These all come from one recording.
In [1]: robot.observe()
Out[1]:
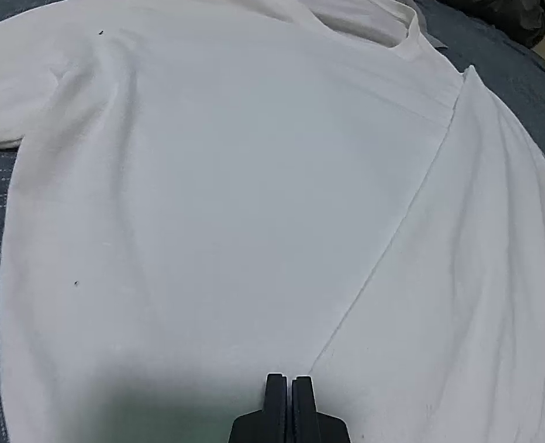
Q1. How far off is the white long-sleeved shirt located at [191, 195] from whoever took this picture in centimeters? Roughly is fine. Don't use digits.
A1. Fourteen centimetres

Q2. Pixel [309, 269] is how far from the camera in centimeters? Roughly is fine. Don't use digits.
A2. Thirteen centimetres

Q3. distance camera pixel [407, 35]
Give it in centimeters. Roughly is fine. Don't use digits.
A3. Thirty-three centimetres

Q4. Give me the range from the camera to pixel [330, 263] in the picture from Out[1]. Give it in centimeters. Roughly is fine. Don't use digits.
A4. Fourteen centimetres

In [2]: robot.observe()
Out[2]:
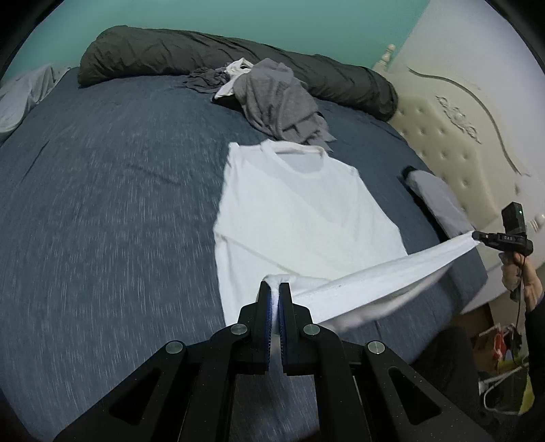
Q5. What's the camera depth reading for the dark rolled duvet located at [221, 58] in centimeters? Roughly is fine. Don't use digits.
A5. Sixty-three centimetres

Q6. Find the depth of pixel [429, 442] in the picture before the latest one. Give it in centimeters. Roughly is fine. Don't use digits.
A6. Ten centimetres

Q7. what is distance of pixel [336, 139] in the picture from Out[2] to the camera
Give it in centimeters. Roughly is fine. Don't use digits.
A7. Seventy centimetres

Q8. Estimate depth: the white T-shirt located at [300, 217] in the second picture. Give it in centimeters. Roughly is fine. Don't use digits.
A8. Forty-one centimetres

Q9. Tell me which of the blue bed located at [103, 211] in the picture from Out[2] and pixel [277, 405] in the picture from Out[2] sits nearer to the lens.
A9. Pixel [277, 405] in the picture from Out[2]

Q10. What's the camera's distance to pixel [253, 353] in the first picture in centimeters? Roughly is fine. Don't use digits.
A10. Eleven centimetres

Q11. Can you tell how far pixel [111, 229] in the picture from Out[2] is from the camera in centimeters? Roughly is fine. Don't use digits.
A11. Twenty-six centimetres

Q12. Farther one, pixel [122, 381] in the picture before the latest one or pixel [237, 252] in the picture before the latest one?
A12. Pixel [237, 252] in the picture before the latest one

